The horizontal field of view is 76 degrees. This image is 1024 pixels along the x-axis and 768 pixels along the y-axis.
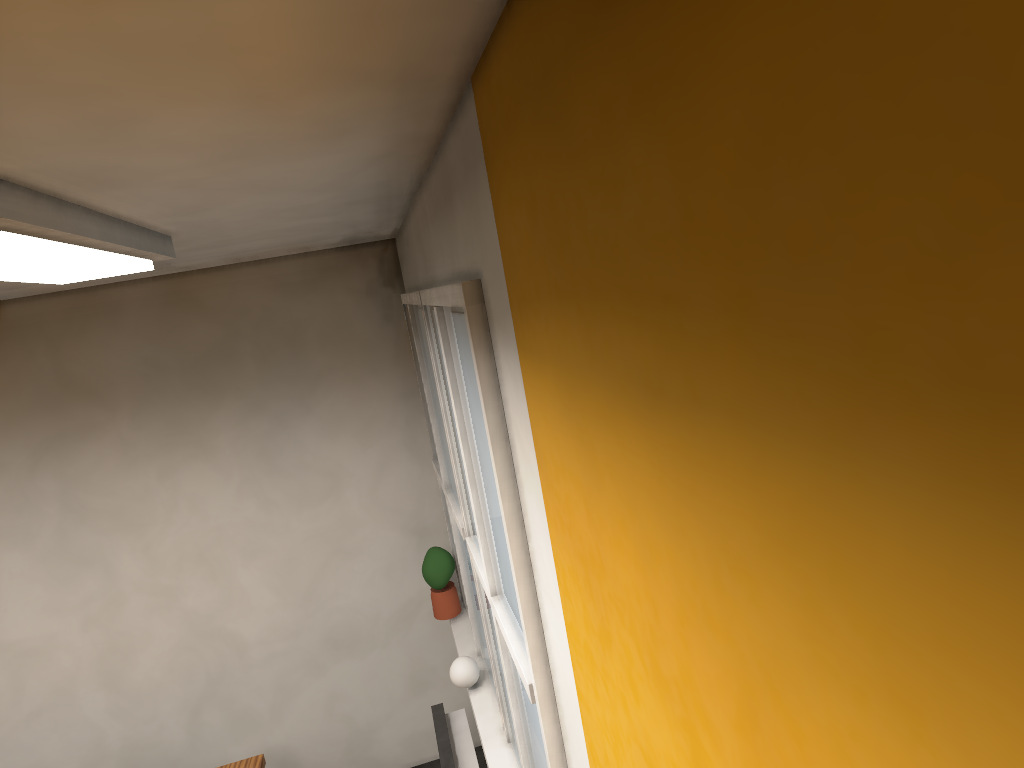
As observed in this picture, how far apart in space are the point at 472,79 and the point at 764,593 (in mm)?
848

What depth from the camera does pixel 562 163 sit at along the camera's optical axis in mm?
679

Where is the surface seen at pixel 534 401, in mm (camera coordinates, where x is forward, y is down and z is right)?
(1032, 27, 35)

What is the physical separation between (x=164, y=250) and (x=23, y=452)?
2036 mm

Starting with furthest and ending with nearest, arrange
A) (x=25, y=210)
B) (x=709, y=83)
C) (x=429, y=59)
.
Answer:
1. (x=25, y=210)
2. (x=429, y=59)
3. (x=709, y=83)

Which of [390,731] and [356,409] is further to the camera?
[390,731]

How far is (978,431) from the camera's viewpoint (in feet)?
0.860

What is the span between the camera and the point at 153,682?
3.536m

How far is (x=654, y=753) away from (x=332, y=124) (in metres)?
1.065

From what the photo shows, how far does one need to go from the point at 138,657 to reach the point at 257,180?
3.128 m

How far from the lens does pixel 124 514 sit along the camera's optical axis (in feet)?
11.164

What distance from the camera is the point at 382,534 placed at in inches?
146.05

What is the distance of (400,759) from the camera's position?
3.897 m

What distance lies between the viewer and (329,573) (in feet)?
12.045

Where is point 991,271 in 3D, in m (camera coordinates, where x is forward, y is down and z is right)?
(0.243, -0.042, 0.177)

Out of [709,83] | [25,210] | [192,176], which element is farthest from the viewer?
[192,176]

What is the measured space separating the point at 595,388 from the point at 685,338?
9.37 inches

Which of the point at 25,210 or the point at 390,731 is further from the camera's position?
the point at 390,731

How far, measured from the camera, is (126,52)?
71.0 centimetres

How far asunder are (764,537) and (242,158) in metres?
1.190

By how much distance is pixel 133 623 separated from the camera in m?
3.477

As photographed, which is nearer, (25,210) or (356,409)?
(25,210)

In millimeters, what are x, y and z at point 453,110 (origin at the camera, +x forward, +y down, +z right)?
(1177, -489, -105)
